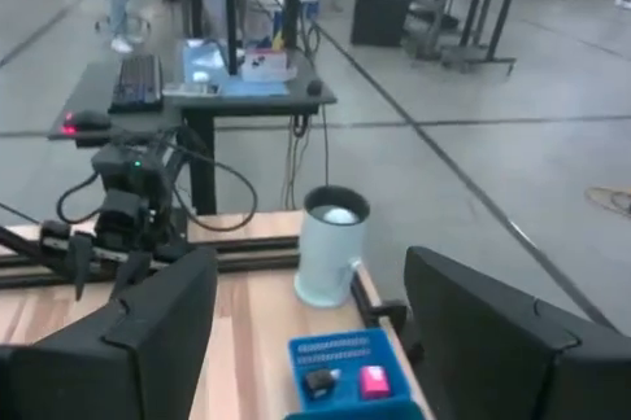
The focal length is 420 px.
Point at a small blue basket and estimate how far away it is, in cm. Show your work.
Pixel: (344, 350)
Edge pixels: (294, 374), (403, 374)
Span in the image = 403 - 294 = 109 px
Physical span ≈ 15.5 cm
Distance = focal length × physical span / span in the image = 420 × 15.5 / 109 = 59.7 cm
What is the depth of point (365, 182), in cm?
267.6
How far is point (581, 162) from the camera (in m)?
3.008
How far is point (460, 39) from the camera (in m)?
4.783
